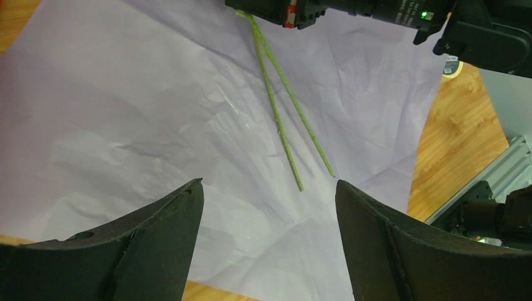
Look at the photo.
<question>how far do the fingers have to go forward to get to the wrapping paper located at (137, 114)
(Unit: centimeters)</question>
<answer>14.6</answer>
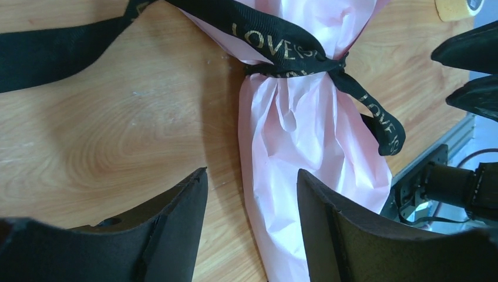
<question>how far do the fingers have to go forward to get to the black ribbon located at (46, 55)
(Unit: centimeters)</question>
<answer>3.1</answer>
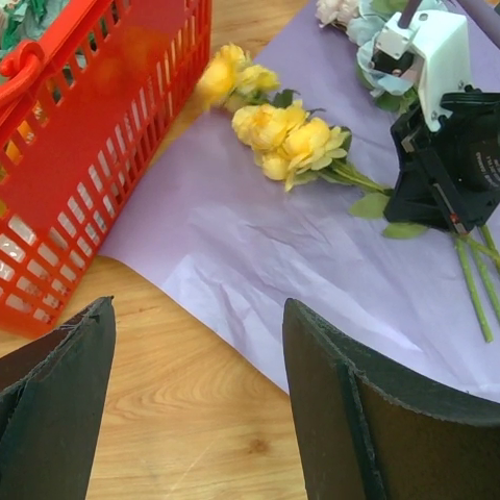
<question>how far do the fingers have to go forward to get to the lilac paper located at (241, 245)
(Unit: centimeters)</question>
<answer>18.8</answer>
